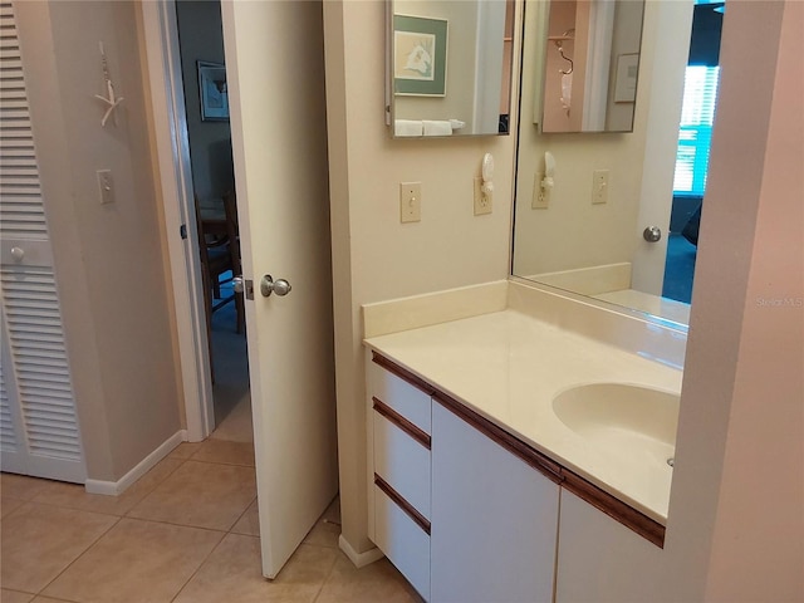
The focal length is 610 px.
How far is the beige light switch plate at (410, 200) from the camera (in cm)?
167.7
